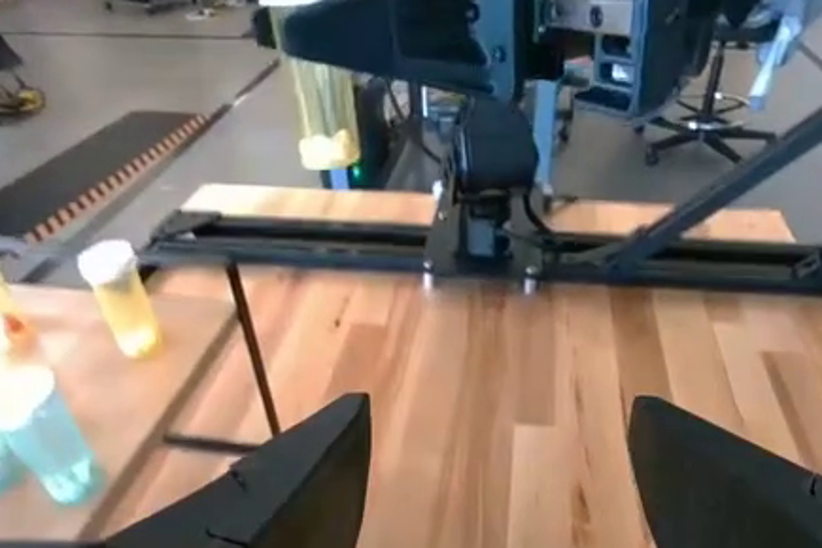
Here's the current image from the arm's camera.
How far should you strafe to line up with the bottle at column 137, row 342 in inches? Answer in JSON. Count right as positive.
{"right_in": -7.7}
Would a 6.4 inches advance of the TCP along its approach vector fall short of the bottle at column 137, row 342? Answer in JSON.
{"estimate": true}
